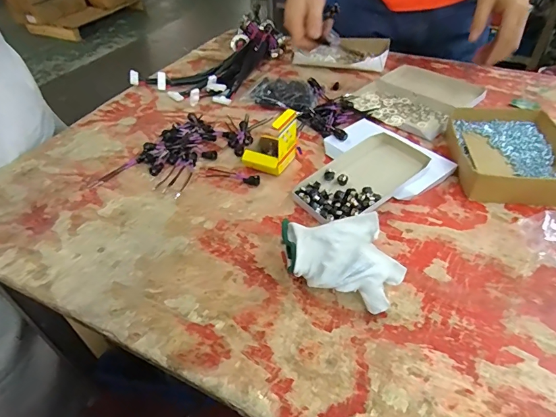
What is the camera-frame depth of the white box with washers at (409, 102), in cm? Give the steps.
Opposite edges: (349, 97), (486, 90)
True size across the line of sight ≈ 24.0 cm
Size in the image = sqrt((486 - 349)^2 + (97 - 90)^2) = 137 px
Focal length ≈ 390 px
Depth = focal length * true size / size in the image = 390 * 24.0 / 137 = 68.3 cm
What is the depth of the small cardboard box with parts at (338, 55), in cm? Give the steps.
Opposite edges: (293, 49), (387, 58)
True size across the line of sight ≈ 20.0 cm
Size in the image = sqrt((387 - 293)^2 + (58 - 49)^2) = 94 px
Depth = focal length * true size / size in the image = 390 * 20.0 / 94 = 83.0 cm
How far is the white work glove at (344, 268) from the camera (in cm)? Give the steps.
Opposite edges: (287, 268), (406, 268)
True size across the line of sight ≈ 12.2 cm
Size in the image = 406 - 287 = 119 px
Depth = focal length * true size / size in the image = 390 * 12.2 / 119 = 40.0 cm
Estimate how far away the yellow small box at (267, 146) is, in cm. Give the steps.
Opposite edges: (296, 112), (244, 164)
True size across the line of sight ≈ 10.4 cm
Size in the image = sqrt((296 - 244)^2 + (164 - 112)^2) = 74 px
Depth = focal length * true size / size in the image = 390 * 10.4 / 74 = 54.8 cm
